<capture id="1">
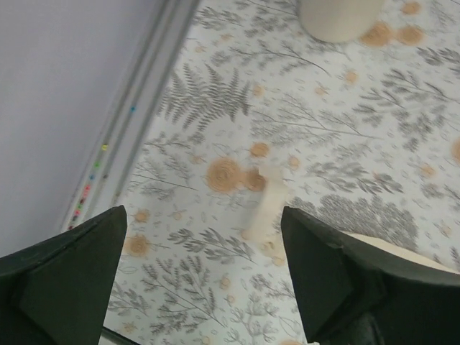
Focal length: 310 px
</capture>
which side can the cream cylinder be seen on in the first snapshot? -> right
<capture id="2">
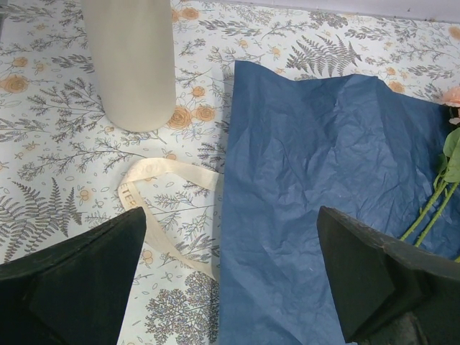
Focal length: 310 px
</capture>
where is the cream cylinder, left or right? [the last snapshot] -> left
